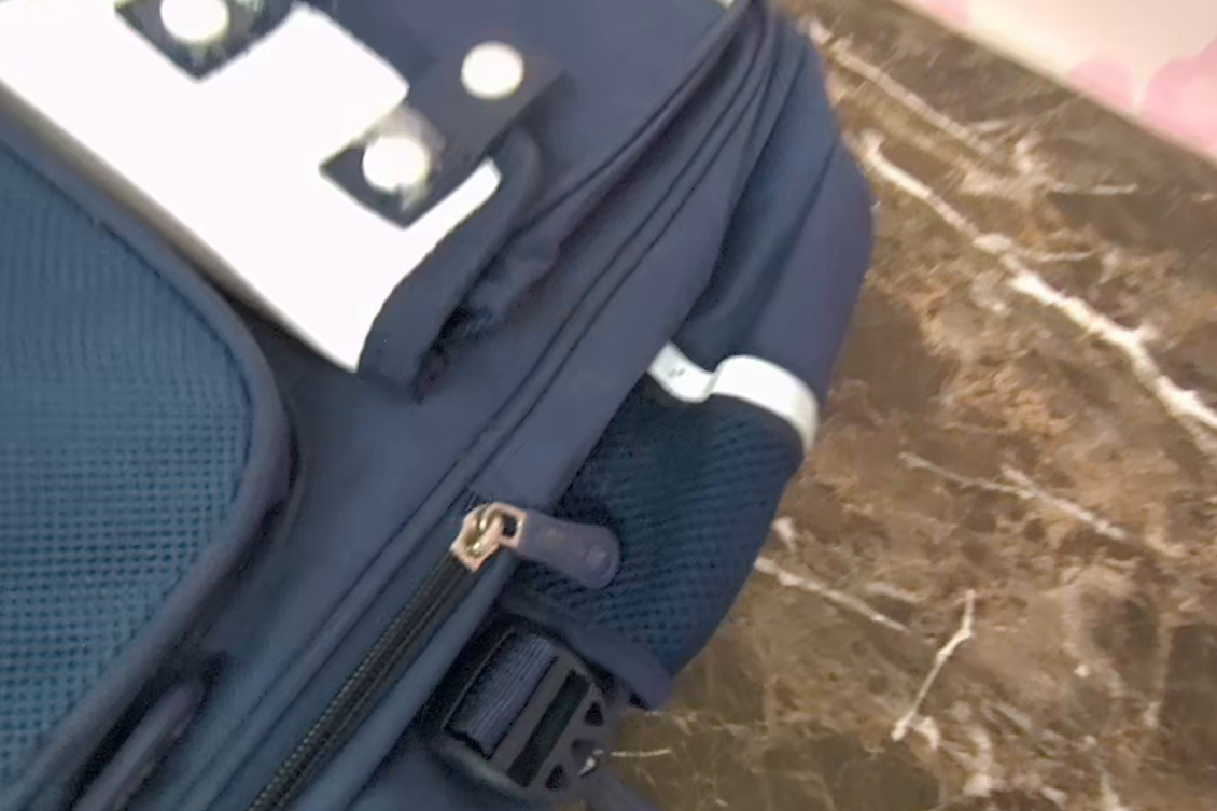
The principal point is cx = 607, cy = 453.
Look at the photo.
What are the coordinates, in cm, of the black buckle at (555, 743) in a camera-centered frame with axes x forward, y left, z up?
(15.8, 1.2, -5.6)
